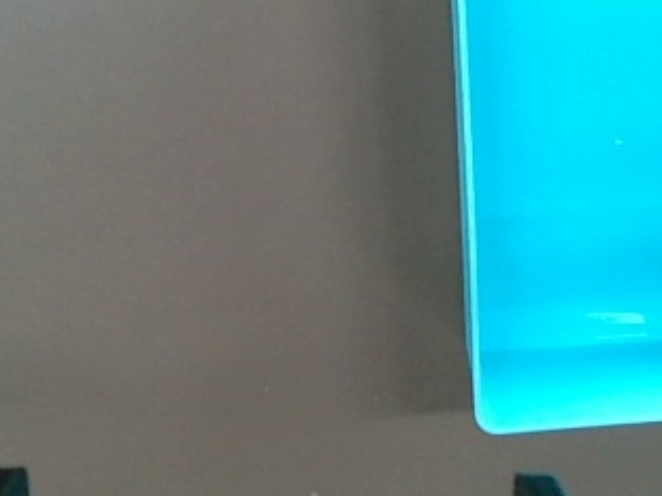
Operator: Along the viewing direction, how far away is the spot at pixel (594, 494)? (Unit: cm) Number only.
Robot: 65.0
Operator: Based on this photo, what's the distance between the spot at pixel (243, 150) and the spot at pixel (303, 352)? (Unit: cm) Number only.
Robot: 15.8
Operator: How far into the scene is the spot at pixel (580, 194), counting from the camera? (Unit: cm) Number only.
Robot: 58.8
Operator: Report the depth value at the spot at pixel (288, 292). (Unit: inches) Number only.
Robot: 24.0
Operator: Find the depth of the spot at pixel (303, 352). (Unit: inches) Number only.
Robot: 24.5
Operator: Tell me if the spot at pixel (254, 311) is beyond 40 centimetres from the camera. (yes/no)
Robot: yes
